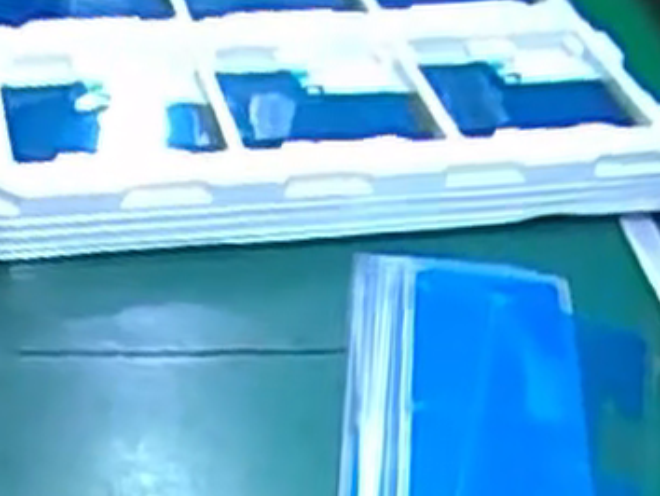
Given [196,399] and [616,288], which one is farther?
[616,288]

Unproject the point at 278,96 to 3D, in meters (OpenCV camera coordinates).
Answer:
(-0.024, -0.071, 0.686)

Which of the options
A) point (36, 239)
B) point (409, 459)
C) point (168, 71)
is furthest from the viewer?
point (168, 71)

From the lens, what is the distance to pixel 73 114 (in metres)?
0.691

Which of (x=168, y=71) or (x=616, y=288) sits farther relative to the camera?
(x=168, y=71)

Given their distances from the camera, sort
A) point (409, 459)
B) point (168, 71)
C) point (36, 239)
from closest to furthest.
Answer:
1. point (409, 459)
2. point (36, 239)
3. point (168, 71)

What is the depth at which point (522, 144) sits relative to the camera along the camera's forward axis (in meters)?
0.652

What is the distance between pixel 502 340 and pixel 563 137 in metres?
0.120

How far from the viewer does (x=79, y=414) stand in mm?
531

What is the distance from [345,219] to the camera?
621 mm

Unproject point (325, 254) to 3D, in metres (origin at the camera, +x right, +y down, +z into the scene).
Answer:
(-0.002, 0.003, 0.622)

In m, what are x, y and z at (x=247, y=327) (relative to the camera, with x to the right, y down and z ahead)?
(-0.033, 0.032, 0.580)

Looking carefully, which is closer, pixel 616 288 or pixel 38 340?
pixel 38 340

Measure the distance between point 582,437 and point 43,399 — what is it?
19.7 centimetres

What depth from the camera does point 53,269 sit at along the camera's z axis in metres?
0.608

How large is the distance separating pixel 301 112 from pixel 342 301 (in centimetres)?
11.0

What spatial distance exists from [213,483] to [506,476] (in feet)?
0.327

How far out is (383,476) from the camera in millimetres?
509

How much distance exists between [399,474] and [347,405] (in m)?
0.038

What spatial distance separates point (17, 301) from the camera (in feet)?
1.964

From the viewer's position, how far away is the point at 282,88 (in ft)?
2.264

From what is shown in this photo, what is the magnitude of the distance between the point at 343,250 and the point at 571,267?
0.327 ft

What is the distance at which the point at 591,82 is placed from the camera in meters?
0.697
